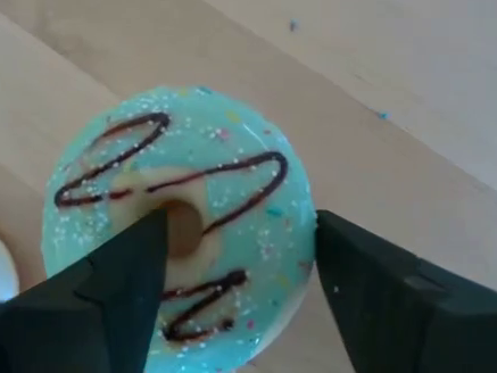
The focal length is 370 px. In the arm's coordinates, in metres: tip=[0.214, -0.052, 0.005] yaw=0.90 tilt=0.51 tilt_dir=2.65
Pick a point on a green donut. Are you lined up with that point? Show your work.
Green donut: at (180, 237)
Going straight down, the gripper lands at: (247, 231)
Error right in the image ≈ -0.017 m
Error up in the image ≈ -0.001 m
Image right, in the arm's axes = (cos(yaw), sin(yaw)) = (cos(0.90), sin(0.90)) = (0.622, 0.783)
Image up, in the arm's axes = (-sin(yaw), cos(yaw)) = (-0.783, 0.622)
Move = error right × image right + error up × image up = -0.017 × (0.622, 0.783) + (-0.001) × (-0.783, 0.622) = (-0.010, -0.014) m
Target = tip + move = (0.214, -0.052) + (-0.010, -0.014) = (0.204, -0.066) m
Length of the move = √((-0.010)² + (-0.014)²) = 0.017 m
Lined up (within 0.02 m)? 0.017 < 0.02, so yes
